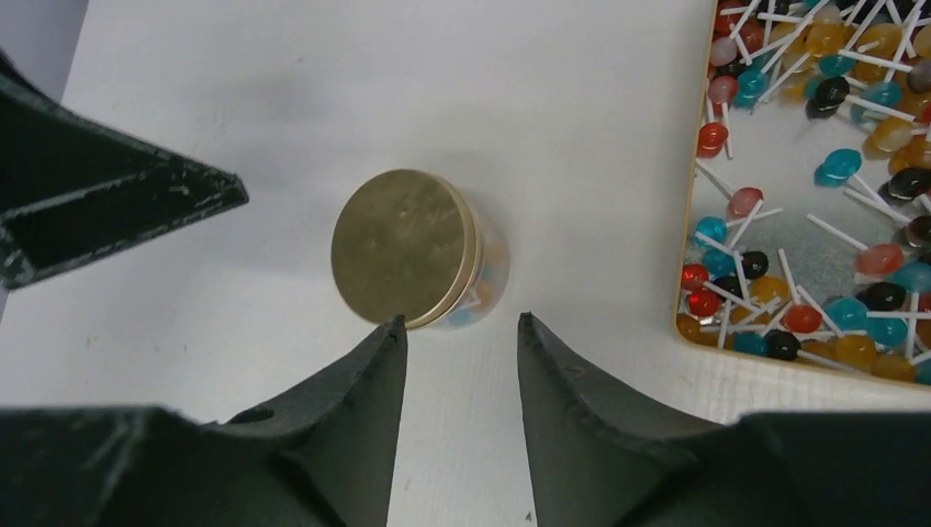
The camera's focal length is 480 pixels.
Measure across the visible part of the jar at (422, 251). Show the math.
Real size ~ 10.5 cm
Edge pixels: (334, 236), (508, 266)
Size in the image = sqrt((508 - 334)**2 + (266 - 236)**2) = 177 px
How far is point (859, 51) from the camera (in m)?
0.215
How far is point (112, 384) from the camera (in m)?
0.416
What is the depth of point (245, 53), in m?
0.425
